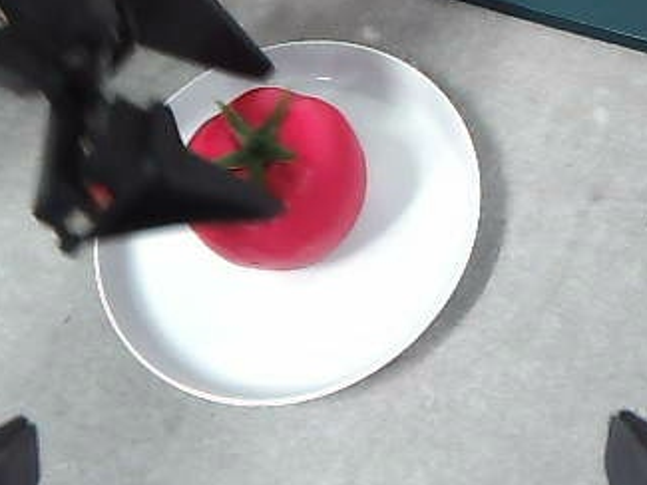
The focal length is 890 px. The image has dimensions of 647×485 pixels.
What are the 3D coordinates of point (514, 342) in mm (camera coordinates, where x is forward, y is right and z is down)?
(376, 80, 42)

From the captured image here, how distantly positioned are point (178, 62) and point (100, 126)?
6.95 inches

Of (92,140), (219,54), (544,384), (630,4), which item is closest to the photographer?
(92,140)

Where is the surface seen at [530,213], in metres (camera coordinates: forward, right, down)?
(0.397, 0.092, -0.013)

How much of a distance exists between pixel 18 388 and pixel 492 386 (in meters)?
0.225

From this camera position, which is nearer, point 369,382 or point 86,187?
point 86,187

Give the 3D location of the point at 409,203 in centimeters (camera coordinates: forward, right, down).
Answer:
(41.0, 3.9, -1.8)

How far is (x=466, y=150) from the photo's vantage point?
0.399m

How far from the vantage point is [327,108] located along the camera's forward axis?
0.382 m

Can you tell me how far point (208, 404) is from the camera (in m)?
0.402

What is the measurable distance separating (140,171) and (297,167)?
73 millimetres

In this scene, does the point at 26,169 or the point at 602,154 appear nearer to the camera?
the point at 602,154

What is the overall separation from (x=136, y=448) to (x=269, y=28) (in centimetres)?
22.9

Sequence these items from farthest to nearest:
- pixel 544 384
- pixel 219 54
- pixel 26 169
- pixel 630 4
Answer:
pixel 26 169, pixel 630 4, pixel 219 54, pixel 544 384

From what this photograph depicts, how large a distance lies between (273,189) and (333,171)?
26mm

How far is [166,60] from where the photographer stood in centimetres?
49.3

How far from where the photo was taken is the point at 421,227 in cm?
40.3

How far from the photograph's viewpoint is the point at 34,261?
0.461 meters

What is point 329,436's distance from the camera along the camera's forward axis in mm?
381

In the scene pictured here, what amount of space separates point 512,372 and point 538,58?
0.155 meters

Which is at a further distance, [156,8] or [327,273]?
[327,273]

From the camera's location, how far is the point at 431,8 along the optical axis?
0.458m

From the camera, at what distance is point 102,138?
1.055 feet
